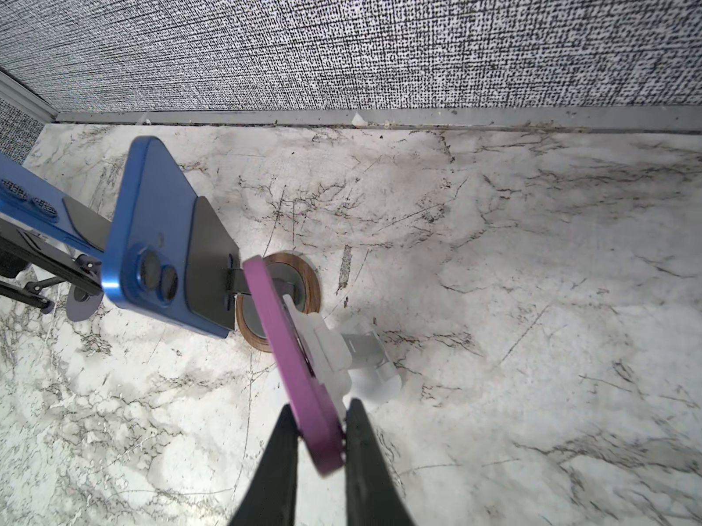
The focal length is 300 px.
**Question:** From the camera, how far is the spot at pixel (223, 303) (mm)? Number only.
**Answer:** 204

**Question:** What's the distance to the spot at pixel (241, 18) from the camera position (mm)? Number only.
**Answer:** 296

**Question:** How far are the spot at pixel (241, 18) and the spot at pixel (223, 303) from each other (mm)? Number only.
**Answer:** 291

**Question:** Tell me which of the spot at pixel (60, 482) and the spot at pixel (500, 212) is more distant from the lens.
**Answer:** spot at pixel (60, 482)

